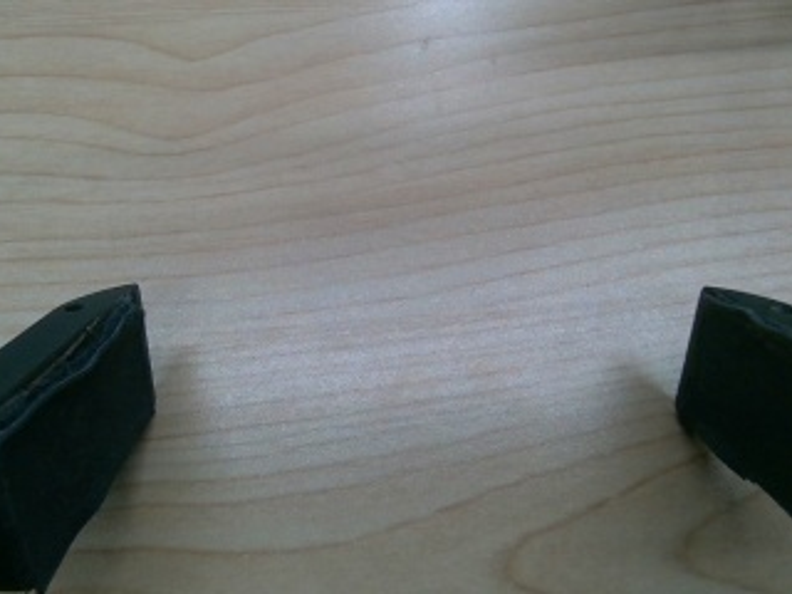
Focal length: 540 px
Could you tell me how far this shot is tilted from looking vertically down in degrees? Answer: 24
